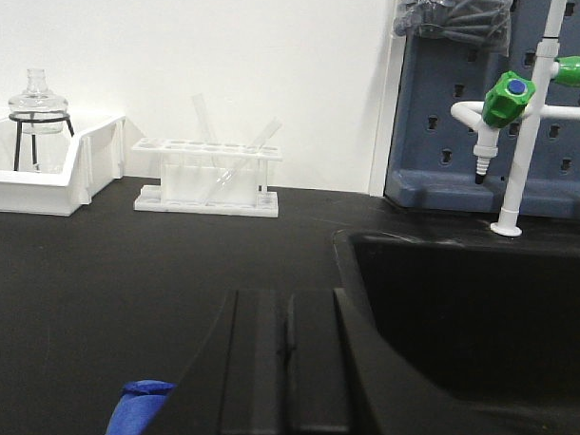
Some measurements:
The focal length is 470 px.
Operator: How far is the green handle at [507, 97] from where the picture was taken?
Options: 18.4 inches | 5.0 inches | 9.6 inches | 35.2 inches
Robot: 18.4 inches
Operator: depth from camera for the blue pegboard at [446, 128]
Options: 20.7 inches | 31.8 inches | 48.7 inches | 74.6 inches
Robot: 31.8 inches
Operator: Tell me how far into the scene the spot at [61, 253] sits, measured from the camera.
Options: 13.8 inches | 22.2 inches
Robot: 22.2 inches
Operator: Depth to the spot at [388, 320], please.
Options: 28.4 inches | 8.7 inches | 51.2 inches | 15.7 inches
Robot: 28.4 inches
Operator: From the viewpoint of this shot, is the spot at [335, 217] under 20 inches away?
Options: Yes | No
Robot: No
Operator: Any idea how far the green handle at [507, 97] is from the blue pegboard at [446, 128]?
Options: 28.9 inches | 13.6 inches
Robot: 13.6 inches
